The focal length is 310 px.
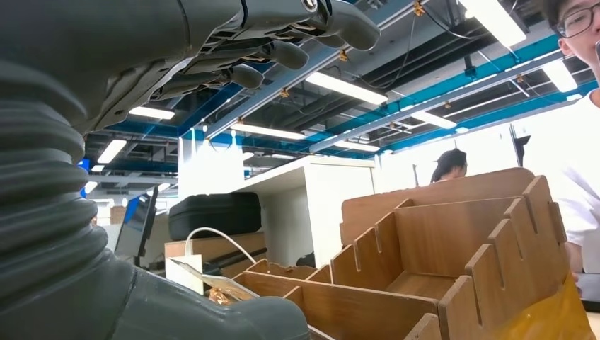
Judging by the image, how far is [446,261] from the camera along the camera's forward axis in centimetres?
21.1

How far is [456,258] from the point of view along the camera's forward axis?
0.673 feet

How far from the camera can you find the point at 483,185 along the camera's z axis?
0.208 meters

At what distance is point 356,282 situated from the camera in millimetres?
209

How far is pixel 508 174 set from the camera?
0.648 feet
